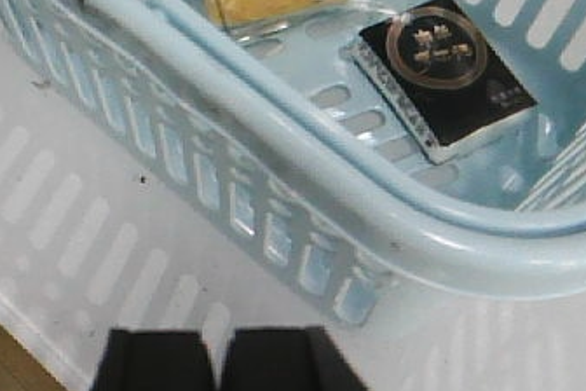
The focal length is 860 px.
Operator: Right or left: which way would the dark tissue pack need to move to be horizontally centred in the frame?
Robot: left
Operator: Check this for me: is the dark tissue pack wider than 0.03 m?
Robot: Yes.
